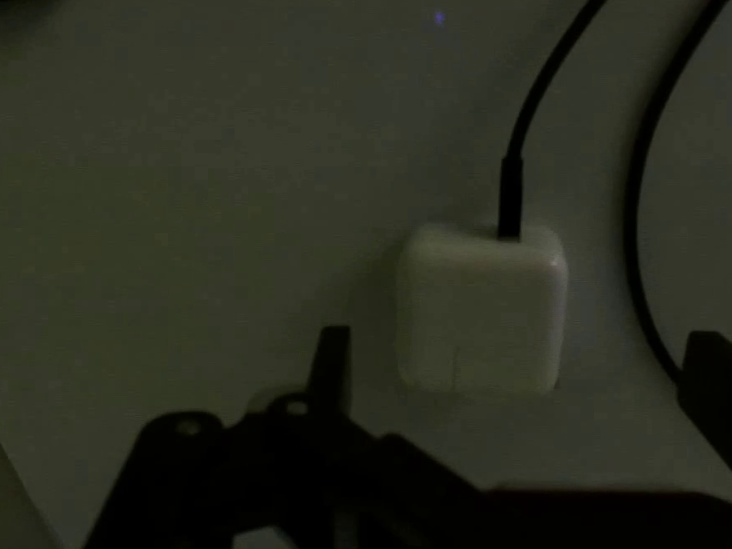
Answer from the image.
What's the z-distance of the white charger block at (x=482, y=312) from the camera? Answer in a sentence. In this image, the depth of the white charger block at (x=482, y=312) is roughly 15.6 cm.
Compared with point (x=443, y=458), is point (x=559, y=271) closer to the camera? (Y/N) Y
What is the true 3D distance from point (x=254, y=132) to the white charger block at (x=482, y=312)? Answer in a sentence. Measured point to point, point (x=254, y=132) and the white charger block at (x=482, y=312) are 9.1 cm apart.
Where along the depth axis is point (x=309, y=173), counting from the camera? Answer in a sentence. The camera is separated from point (x=309, y=173) by 19.2 cm.
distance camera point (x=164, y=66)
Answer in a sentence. In this image, the depth of point (x=164, y=66) is roughly 19.1 cm.
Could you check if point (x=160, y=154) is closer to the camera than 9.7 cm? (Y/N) N
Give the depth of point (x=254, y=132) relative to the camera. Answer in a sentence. Relative to the camera, point (x=254, y=132) sits at a depth of 19.2 cm.
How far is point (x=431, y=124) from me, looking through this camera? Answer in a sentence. The estimated depth of point (x=431, y=124) from the camera is 17.7 cm.
